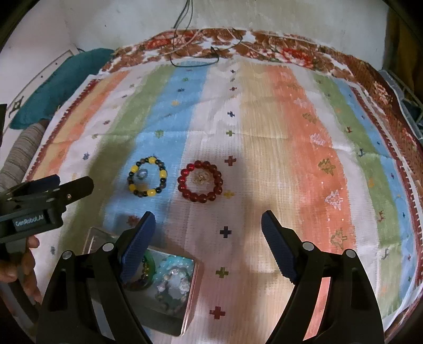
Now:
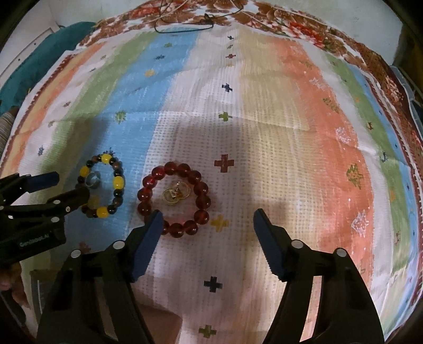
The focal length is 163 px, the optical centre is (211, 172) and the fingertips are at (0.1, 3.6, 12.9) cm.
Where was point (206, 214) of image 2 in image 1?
[220, 188]
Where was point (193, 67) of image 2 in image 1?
[207, 98]
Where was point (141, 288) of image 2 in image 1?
[176, 240]
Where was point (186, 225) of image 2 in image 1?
[208, 195]
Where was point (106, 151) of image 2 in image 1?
[151, 156]
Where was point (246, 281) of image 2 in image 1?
[246, 227]
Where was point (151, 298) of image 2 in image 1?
[183, 247]
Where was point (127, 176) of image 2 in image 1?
[168, 170]
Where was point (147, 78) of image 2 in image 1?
[174, 106]
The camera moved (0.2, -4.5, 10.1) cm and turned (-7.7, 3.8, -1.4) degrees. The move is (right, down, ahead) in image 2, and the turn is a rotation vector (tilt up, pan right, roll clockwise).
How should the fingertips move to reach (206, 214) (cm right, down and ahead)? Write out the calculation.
In image 1: (220, 188)
Lens distortion: small
Without the rotation = (220, 188) rotated by (7.7, -3.8, 1.4) degrees = (209, 166)
Shift in y = 166 − 214 = -48 px
Pixels from centre = 166 − 172 = -6 px
Depth = (focal length × move down − pixels from centre × move ahead) ÷ shift = (163 × (-4.5) − (-6) × 10.1) ÷ (-48) = (-733.5 − (-60.6)) ÷ (-48) = -672.9 ÷ (-48) = 14.0 cm
Right of the camera = (x − centre x) × depth ÷ focal length = (206 − 211) × 14.0 ÷ 163 = -0.4 cm
Down from the camera = (y − centre y) × depth ÷ focal length = (214 − 172) × 14.0 ÷ 163 = 3.6 cm
Offset = (right, down, depth) − fingertips = (-0.4, 3.6, 14.0) − (0.1, 3.6, 12.9) = (-0.5, 0.0, 1.1) cm
Between the fingers? maybe
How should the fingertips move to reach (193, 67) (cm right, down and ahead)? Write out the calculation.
In image 1: (207, 98)
Lens distortion: too large to triangulate
Depth by eye ≈ 23.5 cm
Right of the camera ≈ -3.0 cm
Down from the camera ≈ -18.0 cm
Offset = (right, down, depth) − fingertips = (-3.0, -18.0, 23.5) − (0.1, 3.6, 12.9) = (-3.1, -21.6, 10.6) cm
Between the fingers? no
